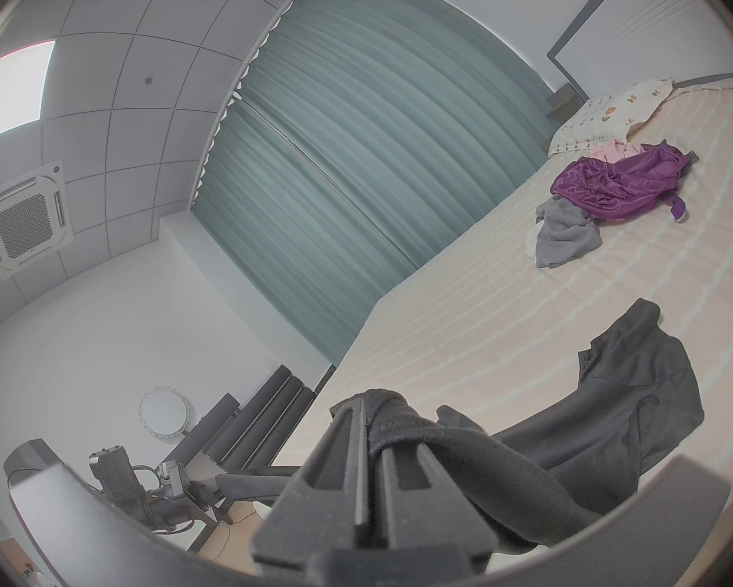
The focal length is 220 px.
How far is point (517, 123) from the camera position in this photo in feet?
3.641

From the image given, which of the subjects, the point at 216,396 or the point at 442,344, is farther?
the point at 216,396

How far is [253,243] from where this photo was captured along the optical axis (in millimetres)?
2328

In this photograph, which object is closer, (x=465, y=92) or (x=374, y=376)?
(x=374, y=376)

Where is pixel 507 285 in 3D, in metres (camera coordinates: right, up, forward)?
(0.359, 0.019, 0.514)

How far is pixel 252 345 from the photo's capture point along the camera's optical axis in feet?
7.897

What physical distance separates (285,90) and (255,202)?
3.696ft

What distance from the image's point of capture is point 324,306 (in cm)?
239.3

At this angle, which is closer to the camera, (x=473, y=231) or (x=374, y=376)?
(x=374, y=376)

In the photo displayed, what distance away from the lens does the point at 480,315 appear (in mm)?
518

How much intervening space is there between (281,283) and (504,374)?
245.5cm

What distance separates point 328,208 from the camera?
185.8 cm

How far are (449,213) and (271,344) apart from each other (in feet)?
7.300

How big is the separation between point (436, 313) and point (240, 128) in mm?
2490

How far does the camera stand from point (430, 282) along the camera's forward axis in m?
1.083

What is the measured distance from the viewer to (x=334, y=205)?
183.0 centimetres

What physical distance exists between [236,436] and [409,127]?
9.510 feet

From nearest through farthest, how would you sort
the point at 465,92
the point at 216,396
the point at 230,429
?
1. the point at 465,92
2. the point at 230,429
3. the point at 216,396

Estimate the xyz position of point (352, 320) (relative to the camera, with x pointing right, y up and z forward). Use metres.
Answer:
(-0.146, -0.282, 2.359)

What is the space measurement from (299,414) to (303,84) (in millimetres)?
3113

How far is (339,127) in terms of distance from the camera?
1.502m

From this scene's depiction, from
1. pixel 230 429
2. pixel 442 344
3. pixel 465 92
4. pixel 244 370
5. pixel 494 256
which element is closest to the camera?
pixel 442 344

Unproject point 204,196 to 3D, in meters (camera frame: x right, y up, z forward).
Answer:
(-2.034, 1.209, 2.288)
